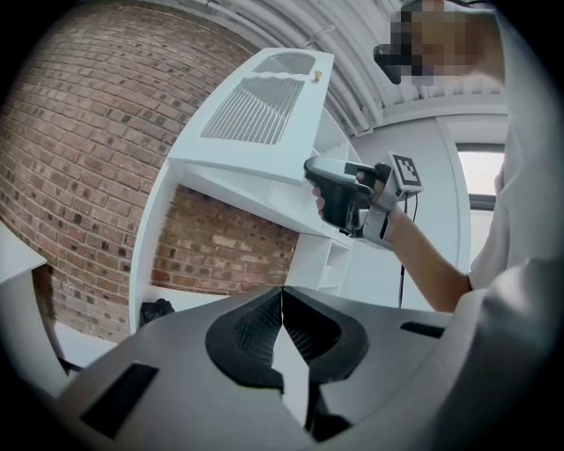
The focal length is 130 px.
point <187, 305> observed depth ... 43 centimetres.
point <279, 156> distance to camera ... 19 centimetres.
camera depth of point <175, 119> ... 42 centimetres.
point <300, 218>/point <196, 241> farther from lens ... Point <300, 218>.
point <347, 130> distance from viewpoint ... 137 centimetres.
point <333, 184> depth value ... 20 centimetres.
